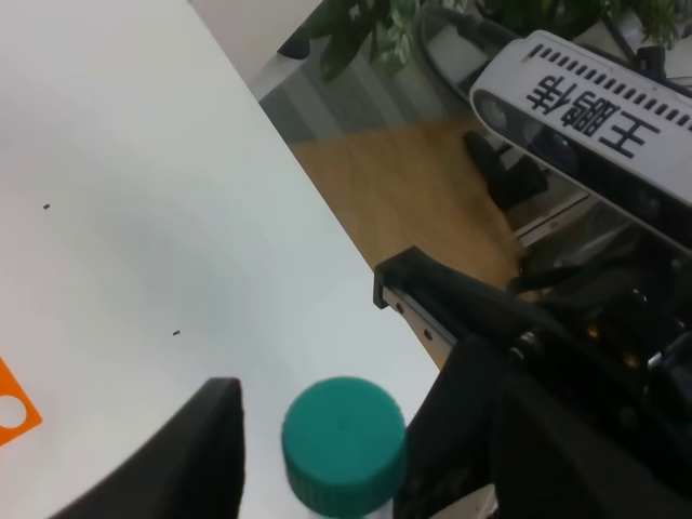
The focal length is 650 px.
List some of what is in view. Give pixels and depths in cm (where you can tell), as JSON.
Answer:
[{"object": "teal cap", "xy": [344, 442]}, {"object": "floor", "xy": [434, 185], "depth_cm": 294.3}]

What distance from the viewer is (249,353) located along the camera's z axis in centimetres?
52.4

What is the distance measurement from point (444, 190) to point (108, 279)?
265.1 cm

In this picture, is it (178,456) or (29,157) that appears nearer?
(178,456)

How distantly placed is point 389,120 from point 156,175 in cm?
248.6

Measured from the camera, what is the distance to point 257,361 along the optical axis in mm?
526

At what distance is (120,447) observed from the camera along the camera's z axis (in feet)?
1.306

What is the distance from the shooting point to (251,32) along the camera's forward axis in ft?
3.244

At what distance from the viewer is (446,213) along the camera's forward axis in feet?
9.464

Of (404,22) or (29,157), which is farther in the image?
(404,22)

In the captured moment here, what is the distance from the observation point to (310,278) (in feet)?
2.120

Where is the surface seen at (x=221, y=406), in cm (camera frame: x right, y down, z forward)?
(-2.3, 2.5, 11.4)

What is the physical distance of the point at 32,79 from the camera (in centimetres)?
50.1

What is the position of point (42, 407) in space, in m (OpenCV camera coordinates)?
(-0.175, 0.081, 0.375)

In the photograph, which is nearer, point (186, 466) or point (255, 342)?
point (186, 466)

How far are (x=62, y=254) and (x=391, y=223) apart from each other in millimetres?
2004

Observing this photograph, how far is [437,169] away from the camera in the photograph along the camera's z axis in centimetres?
309.5

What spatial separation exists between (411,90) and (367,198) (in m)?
1.298
